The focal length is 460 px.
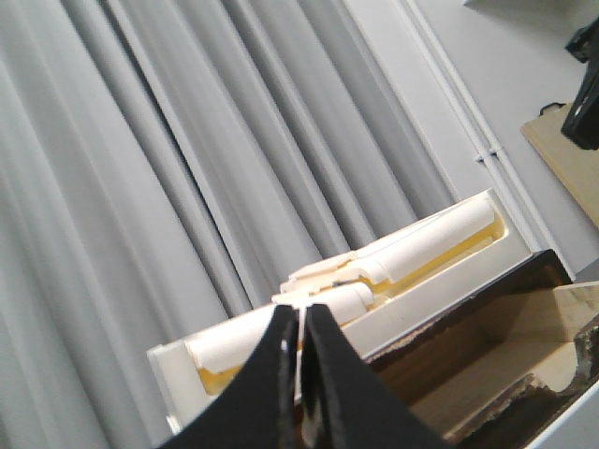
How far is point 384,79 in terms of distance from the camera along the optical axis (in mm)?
1127

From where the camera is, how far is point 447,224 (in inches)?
16.18

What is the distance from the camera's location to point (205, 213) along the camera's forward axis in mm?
867

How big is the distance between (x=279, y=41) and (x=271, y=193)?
40.4cm

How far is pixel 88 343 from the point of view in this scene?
2.498ft

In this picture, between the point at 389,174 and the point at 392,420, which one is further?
the point at 389,174

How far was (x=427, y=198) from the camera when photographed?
107.6 centimetres

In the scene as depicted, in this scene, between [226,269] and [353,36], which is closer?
[226,269]

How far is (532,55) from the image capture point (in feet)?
4.029

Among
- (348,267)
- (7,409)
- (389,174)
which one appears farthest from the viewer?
(389,174)

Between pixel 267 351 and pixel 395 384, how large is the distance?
0.380m

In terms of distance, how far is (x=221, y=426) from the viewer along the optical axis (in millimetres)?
64

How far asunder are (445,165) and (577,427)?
2.986 feet

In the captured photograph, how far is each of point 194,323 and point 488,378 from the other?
0.517m

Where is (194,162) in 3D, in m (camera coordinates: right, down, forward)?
(-0.202, -0.083, 0.882)

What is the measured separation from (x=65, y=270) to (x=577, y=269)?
42.86 inches

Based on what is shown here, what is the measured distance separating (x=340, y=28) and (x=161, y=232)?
678 mm

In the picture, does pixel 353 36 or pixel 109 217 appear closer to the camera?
pixel 109 217

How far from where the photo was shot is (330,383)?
7.7cm

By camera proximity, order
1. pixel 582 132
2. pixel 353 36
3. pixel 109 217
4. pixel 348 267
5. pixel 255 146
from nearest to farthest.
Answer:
pixel 582 132
pixel 348 267
pixel 109 217
pixel 255 146
pixel 353 36

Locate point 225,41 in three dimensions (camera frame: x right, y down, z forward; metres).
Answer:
(-0.166, -0.364, 1.028)

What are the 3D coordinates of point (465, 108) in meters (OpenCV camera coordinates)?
(0.403, -0.236, 1.131)

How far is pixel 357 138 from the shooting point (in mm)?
1057
